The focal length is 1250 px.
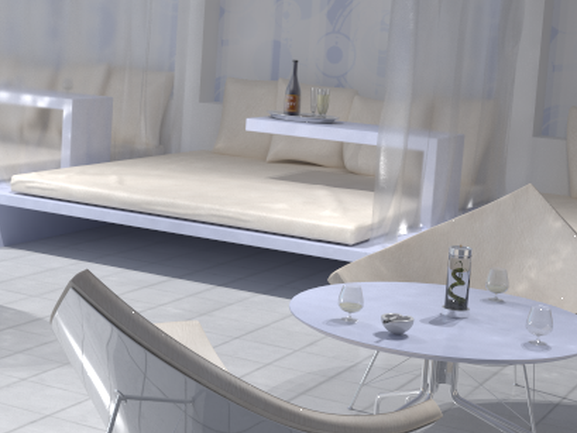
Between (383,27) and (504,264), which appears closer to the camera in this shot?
(504,264)

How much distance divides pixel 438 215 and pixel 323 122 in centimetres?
89

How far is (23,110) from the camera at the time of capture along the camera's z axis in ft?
21.7

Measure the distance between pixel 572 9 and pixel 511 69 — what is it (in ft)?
1.98

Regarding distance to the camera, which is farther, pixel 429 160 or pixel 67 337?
pixel 429 160

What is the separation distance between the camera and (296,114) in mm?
6708

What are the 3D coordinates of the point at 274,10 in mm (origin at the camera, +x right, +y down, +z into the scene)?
(-92, -1331, 8038)

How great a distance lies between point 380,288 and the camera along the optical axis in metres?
3.70

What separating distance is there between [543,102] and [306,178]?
1471 millimetres

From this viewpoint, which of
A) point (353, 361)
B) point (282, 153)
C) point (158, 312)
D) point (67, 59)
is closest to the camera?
point (353, 361)

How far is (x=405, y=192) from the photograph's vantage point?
5.71 m

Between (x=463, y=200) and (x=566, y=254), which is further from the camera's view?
(x=463, y=200)

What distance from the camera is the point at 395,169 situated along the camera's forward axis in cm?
551

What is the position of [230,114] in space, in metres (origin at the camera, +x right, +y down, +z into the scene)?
(-0.37, -0.64, 7.89)

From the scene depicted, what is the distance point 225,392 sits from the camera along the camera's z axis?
2534mm

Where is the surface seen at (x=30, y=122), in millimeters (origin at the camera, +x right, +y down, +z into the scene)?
(-1395, -510, 6677)

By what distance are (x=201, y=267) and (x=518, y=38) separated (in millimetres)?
2170

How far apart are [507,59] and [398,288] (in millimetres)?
3281

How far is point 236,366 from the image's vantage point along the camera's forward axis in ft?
15.4

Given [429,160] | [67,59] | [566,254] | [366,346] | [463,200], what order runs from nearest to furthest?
[366,346] < [566,254] < [429,160] < [463,200] < [67,59]

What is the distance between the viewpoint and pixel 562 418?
4.38 meters

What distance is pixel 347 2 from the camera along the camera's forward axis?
7.81 metres

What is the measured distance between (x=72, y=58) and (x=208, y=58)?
1376 mm
